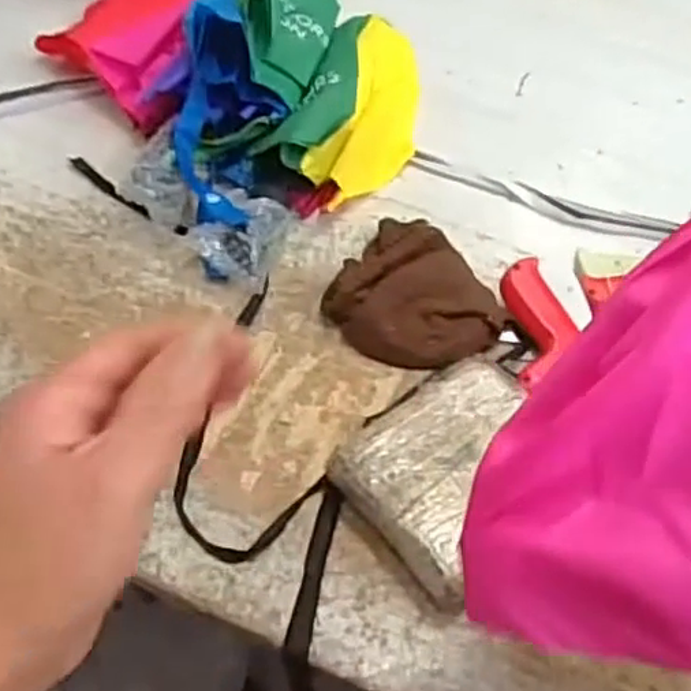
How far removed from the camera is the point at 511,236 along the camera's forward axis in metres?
0.72

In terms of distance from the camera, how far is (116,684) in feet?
2.66

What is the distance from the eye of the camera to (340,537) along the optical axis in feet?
1.77

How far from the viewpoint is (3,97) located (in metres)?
0.82

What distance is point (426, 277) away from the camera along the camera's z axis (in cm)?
63.7

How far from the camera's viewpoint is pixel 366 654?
0.49m

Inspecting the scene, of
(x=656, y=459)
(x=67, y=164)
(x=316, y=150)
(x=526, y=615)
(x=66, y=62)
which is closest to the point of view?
(x=656, y=459)

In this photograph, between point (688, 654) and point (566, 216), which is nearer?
point (688, 654)

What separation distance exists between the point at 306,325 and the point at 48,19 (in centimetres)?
53.7

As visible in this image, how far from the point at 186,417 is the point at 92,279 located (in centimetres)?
45.2

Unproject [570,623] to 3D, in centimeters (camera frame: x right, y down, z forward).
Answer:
(8.7, 10.8, 30.7)

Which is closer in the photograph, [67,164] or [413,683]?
[413,683]

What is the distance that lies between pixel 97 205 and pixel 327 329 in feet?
0.81

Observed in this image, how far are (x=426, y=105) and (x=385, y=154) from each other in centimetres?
11.3

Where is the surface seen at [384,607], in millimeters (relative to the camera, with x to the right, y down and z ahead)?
(25, 166, 514)

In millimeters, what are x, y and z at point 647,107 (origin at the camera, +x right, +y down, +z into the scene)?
(315, -248, 817)

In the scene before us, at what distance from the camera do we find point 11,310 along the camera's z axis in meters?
0.66

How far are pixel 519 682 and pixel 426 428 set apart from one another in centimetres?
16.8

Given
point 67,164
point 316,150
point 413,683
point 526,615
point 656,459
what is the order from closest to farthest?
point 656,459
point 526,615
point 413,683
point 316,150
point 67,164

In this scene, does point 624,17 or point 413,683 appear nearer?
point 413,683

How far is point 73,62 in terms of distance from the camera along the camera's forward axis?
856mm

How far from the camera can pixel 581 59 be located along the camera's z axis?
0.85m

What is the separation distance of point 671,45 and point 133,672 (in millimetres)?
864
